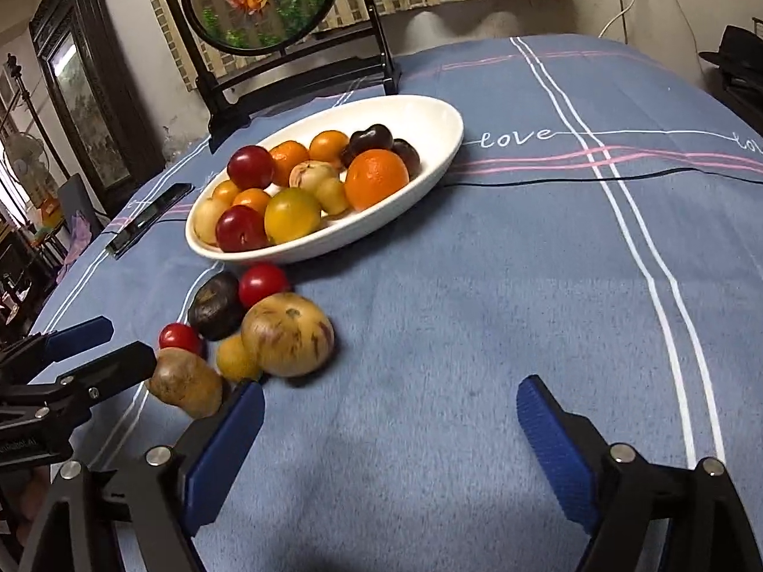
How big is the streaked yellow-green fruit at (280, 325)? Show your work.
Real size: about 4.1 cm
Edge pixels: (261, 300), (314, 369)
Size in pixels = sqrt((314 - 261)^2 + (369 - 300)^2) = 87 px
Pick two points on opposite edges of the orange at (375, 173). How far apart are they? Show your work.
Real size: about 4.2 cm
Edge pixels: (345, 192), (400, 159)
Size in pixels = sqrt((400 - 345)^2 + (192 - 159)^2) = 64 px
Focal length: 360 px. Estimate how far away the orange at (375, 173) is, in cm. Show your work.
Distance = focal length * real size / size in pixels = 360 * 4.2 / 64 = 23.6 cm
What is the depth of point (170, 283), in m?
0.277
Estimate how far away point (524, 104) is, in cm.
31.6
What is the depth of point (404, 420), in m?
0.140
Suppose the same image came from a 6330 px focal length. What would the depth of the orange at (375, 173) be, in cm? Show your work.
Distance = focal length * real size / size in pixels = 6330 * 4.2 / 64 = 415.4 cm
